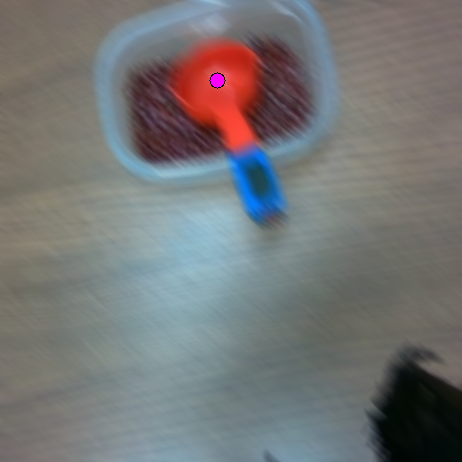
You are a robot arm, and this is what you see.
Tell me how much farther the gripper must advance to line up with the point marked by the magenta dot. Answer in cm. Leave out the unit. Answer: 27.9
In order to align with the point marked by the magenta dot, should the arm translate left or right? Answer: right
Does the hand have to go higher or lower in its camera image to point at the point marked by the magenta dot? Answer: up
